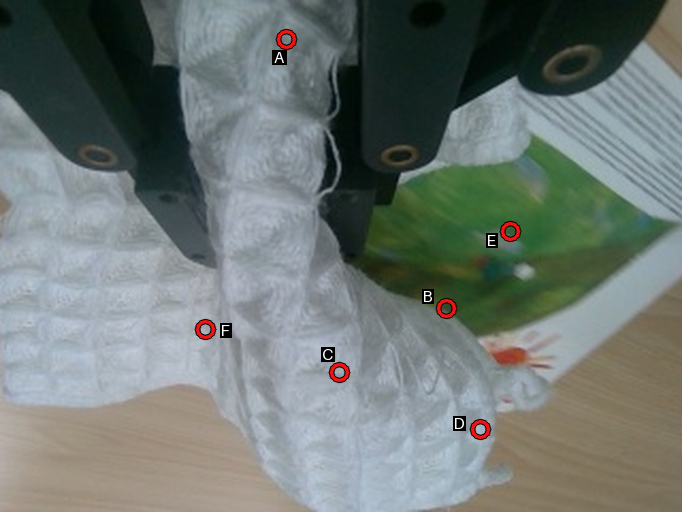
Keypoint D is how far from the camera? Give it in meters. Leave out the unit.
0.097
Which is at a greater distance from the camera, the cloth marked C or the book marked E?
book
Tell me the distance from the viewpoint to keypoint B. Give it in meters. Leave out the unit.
0.156
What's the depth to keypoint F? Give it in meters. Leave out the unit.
0.125
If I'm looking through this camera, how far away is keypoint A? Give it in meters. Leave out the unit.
0.066
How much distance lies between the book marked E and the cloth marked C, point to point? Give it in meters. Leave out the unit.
0.081
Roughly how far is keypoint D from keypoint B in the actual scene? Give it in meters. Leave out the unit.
0.063
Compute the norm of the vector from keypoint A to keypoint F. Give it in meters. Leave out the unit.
0.084
